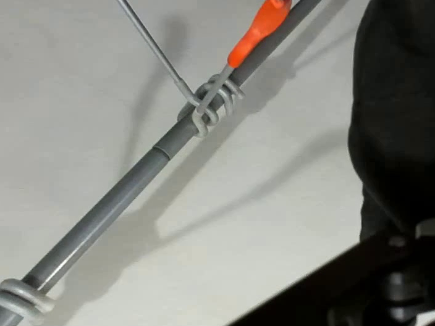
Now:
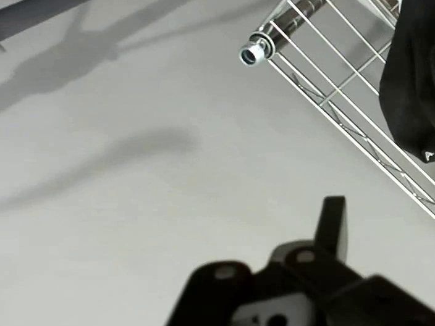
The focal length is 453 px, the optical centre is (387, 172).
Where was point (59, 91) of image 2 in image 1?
[263, 110]
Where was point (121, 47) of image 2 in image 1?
[296, 66]
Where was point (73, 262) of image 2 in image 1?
[294, 235]
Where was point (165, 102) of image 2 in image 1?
[333, 107]
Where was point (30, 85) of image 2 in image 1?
[246, 108]
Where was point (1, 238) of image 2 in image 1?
[251, 220]
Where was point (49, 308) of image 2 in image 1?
[286, 267]
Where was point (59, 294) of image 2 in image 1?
[290, 258]
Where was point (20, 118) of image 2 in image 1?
[245, 133]
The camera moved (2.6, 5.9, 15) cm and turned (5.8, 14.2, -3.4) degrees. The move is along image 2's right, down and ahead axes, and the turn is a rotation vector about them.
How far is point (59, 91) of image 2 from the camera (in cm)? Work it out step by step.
Match in image 1: (263, 110)
Lens distortion: small
With the camera's turn undone = (263, 110) rotated by (-5.8, -14.2, 3.4) degrees = (136, 141)
Parallax in x = 136 - 59 = 77 px
Pixels from centre = 136 - 387 = -251 px
Depth = (focal length * move right - pixels from centre * move ahead) / parallax = (453 * 2.6 - (-251) * 15) / 77 = (1177.8 - (-3765)) / 77 = 4942.8 / 77 = 64.2 cm
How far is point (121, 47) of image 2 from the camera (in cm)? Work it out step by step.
Match in image 1: (296, 66)
Lens distortion: small
With the camera's turn undone = (296, 66) rotated by (-5.8, -14.2, 3.4) degrees = (179, 98)
Parallax in x = 179 - 121 = 58 px
Pixels from centre = 179 - 387 = -208 px
Depth = (focal length * move right - pixels from centre * move ahead) / parallax = (453 * 2.6 - (-208) * 15) / 58 = (1177.8 - (-3120)) / 58 = 4297.8 / 58 = 74.1 cm
